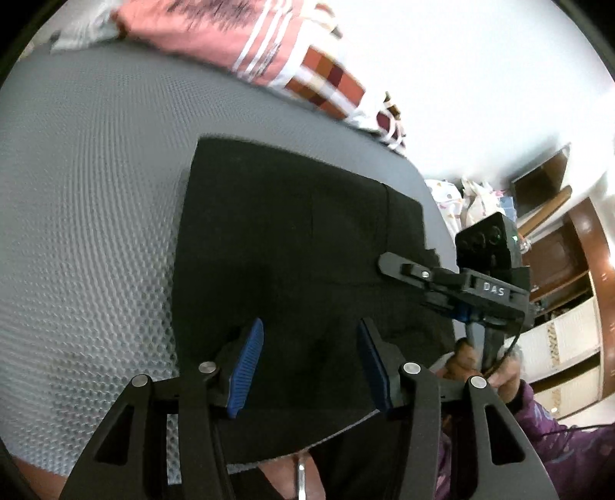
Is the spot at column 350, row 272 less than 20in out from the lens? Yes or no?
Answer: yes
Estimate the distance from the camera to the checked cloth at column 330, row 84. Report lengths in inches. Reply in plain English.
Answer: 13.6in, roughly.
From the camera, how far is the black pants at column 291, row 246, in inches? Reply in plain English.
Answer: Somewhere near 6.2in.
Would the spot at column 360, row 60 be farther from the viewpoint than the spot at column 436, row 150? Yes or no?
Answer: no
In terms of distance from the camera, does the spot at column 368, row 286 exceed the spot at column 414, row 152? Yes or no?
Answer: no
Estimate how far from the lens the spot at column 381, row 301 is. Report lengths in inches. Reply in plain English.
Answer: 7.0in.
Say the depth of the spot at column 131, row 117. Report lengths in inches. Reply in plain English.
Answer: It's about 6.4in away.
